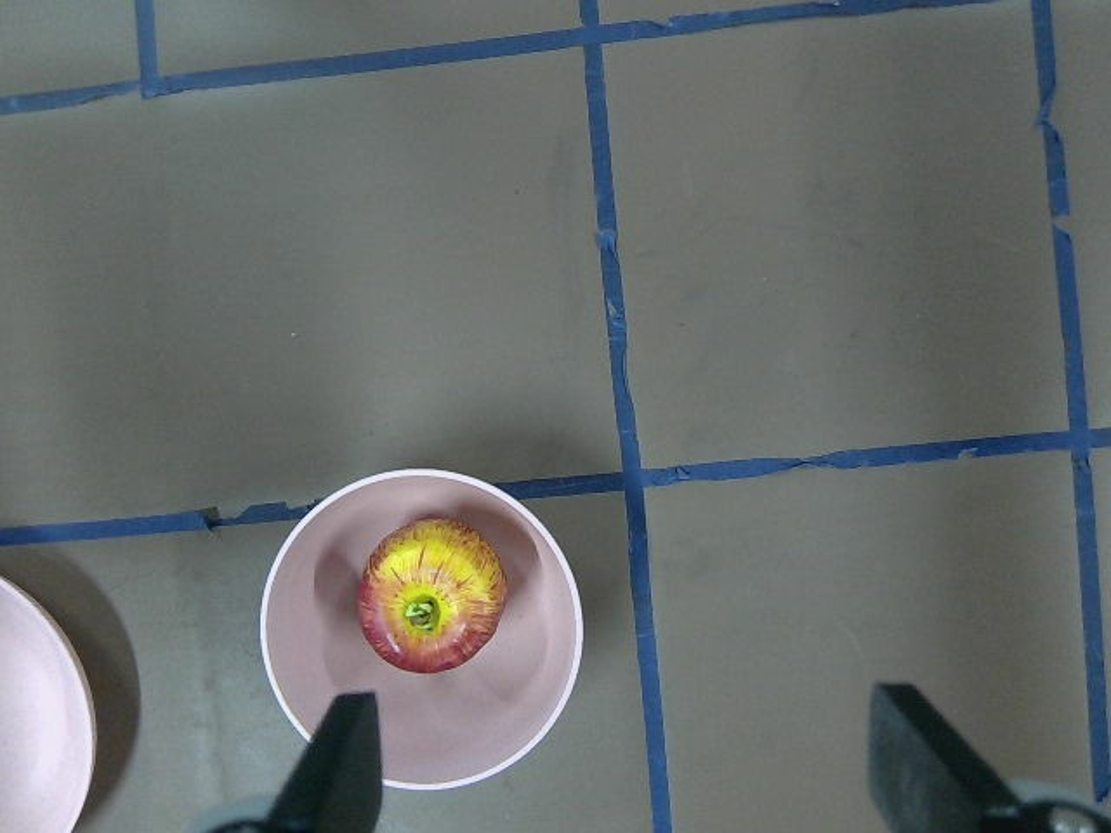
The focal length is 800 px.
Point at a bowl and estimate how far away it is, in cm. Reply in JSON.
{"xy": [457, 724], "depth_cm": 40.9}
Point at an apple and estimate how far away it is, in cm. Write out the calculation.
Position in the image: (434, 585)
Edges: (374, 650), (485, 540)
Span in the image = √((485 - 374)² + (650 - 540)²) = 156 px
Physical span ≈ 7.2 cm
Depth = focal length × physical span / span in the image = 800 × 7.2 / 156 = 36.9 cm
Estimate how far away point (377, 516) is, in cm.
40.7
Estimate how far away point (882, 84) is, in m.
0.421
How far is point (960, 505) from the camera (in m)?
0.426
